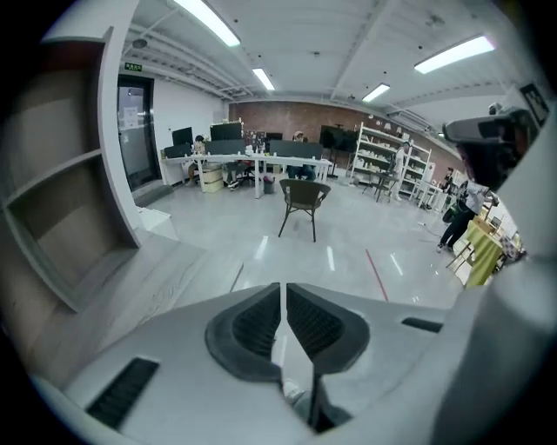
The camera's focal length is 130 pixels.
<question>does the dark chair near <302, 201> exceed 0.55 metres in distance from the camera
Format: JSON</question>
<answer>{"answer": true}</answer>
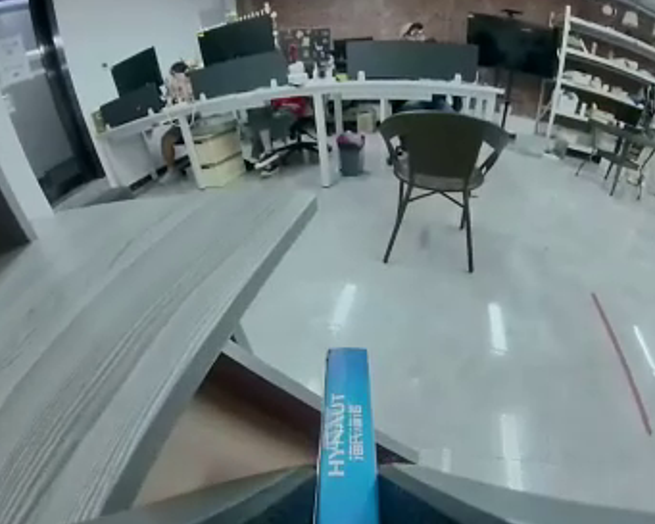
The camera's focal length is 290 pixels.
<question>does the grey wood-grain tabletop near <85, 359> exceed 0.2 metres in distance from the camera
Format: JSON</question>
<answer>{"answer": false}</answer>
